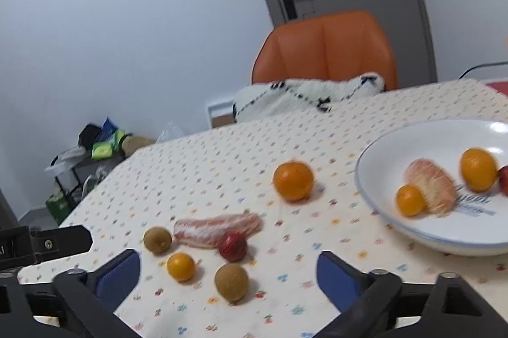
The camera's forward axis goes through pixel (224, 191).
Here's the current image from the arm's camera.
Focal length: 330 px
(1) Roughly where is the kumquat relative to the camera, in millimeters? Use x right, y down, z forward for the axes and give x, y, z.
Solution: (-37, 74, 254)
